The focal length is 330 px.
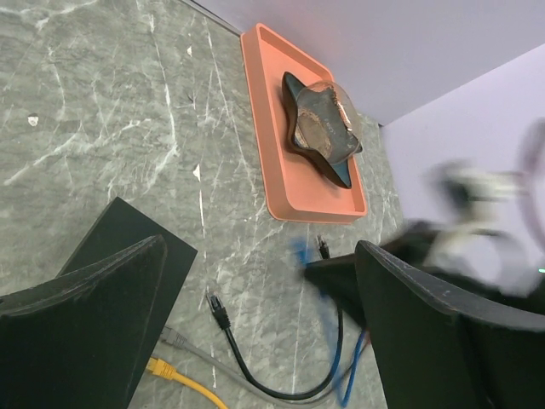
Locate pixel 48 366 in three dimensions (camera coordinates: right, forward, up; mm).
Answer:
(-50, 75, -36)

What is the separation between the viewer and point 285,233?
1.649 ft

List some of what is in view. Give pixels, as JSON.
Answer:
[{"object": "grey cable", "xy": [174, 338]}]

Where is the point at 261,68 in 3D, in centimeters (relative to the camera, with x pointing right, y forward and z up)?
(-1.7, 54.2, 22.5)

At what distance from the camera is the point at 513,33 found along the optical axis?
2.210ft

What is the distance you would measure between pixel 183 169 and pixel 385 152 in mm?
642

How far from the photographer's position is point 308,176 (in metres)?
0.567

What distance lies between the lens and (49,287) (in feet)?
0.290

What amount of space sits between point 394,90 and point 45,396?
878 millimetres

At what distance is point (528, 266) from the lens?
2.246 ft

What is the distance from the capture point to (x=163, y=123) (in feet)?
1.342

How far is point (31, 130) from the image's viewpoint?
30.2 centimetres

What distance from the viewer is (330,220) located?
0.578 metres

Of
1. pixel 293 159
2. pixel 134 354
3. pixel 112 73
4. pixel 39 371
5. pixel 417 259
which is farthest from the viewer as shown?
pixel 293 159

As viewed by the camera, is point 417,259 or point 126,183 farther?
point 126,183

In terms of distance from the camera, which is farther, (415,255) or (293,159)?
(293,159)

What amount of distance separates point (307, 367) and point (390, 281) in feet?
1.286
